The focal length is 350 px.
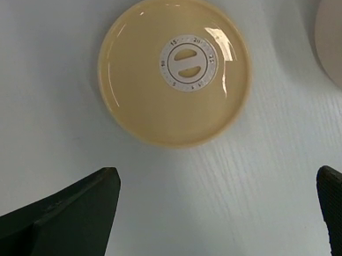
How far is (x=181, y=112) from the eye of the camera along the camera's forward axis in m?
0.271

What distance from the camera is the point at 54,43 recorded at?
0.886 ft

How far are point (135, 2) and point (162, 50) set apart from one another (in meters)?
0.042

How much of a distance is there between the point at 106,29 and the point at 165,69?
53 millimetres

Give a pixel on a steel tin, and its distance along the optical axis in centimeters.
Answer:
(333, 25), 22.8 centimeters

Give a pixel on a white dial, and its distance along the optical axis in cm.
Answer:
[175, 70], 26.4 cm

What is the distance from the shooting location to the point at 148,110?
0.888 feet

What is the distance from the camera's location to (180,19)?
0.256 metres

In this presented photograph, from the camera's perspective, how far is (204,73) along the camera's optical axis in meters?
0.265

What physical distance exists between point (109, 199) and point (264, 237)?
8.00 inches

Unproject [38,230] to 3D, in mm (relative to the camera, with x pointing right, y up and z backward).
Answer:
(-33, -26, -90)

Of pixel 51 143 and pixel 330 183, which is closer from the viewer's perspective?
pixel 330 183

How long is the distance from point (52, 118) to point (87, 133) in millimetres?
29

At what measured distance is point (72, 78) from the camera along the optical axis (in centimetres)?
27.5

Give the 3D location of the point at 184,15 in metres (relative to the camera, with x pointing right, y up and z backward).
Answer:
(0.011, 0.083, -0.255)

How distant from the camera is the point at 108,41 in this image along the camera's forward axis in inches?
10.15

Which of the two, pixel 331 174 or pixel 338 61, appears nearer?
pixel 331 174

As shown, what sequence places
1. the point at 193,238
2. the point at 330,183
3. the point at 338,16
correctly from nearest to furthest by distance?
1. the point at 330,183
2. the point at 338,16
3. the point at 193,238

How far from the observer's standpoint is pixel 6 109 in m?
0.279
